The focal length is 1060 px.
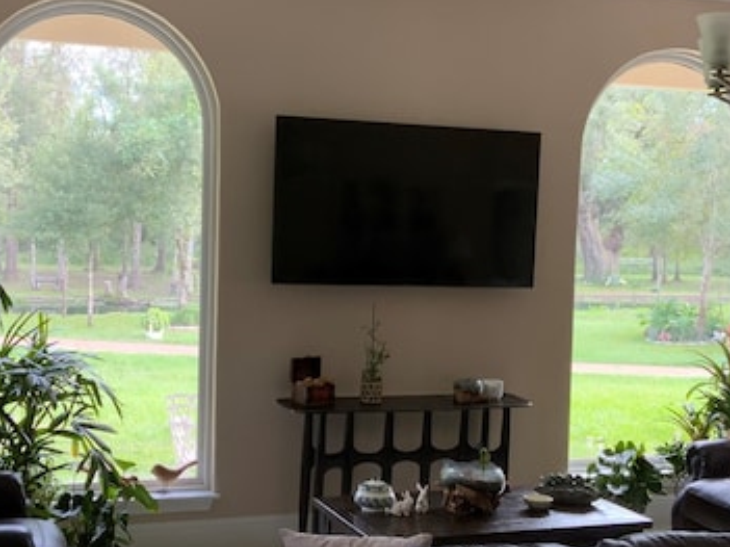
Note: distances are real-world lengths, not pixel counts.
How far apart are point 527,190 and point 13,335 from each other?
8.71 ft

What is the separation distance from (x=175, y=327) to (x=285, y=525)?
3.70 feet

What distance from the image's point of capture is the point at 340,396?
17.4 feet

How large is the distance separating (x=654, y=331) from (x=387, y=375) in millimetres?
1709

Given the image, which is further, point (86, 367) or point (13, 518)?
point (86, 367)

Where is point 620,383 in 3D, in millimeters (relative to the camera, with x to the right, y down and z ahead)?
(1456, 629, 6074)

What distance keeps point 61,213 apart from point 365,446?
1.89 meters

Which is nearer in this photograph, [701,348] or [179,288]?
[179,288]

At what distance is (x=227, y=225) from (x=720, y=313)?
2992mm

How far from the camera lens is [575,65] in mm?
5676

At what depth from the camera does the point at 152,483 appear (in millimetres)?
5180

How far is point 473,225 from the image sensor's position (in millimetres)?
5436

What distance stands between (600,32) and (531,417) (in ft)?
6.84

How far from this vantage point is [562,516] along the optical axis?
160 inches

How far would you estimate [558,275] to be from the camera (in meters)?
5.71

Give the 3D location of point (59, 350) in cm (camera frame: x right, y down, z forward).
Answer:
(-144, 36, 496)

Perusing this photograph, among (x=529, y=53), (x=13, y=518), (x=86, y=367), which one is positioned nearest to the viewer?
(x=13, y=518)

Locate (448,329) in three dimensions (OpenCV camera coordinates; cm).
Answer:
(43, 29, 552)

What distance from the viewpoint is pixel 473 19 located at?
5.47 metres

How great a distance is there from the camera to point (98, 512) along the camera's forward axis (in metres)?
4.48

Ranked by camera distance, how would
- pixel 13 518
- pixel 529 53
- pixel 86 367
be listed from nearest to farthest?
pixel 13 518 < pixel 86 367 < pixel 529 53

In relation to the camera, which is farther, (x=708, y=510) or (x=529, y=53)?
(x=529, y=53)

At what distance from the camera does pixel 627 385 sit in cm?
609
